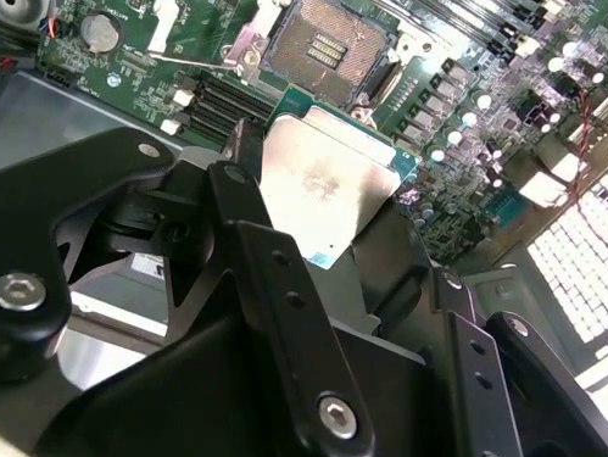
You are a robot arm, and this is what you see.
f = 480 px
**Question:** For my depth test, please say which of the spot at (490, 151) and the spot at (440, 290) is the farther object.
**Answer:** spot at (490, 151)

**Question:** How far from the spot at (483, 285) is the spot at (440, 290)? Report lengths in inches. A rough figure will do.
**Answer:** 8

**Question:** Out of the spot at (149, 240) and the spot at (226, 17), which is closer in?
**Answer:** spot at (149, 240)

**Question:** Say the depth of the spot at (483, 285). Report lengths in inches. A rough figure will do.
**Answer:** 11

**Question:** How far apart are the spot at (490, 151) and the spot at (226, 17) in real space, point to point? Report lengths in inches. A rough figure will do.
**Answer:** 7

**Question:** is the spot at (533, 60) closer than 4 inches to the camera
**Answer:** No.

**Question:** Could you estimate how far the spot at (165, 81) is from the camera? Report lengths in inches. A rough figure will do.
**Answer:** 11

